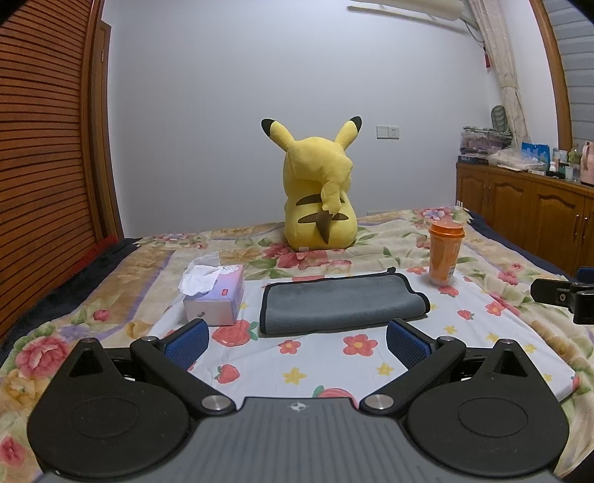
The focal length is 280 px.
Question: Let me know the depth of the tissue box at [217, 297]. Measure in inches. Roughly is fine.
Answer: 18

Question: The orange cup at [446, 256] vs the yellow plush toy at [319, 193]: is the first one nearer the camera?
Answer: yep

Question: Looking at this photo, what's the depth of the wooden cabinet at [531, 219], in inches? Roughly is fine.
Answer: 44

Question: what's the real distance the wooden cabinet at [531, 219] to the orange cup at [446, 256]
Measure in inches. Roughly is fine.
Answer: 46

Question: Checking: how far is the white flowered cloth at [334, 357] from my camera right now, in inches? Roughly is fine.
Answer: 15

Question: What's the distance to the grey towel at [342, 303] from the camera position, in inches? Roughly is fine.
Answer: 20

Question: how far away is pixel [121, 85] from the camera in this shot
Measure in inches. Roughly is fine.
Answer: 55

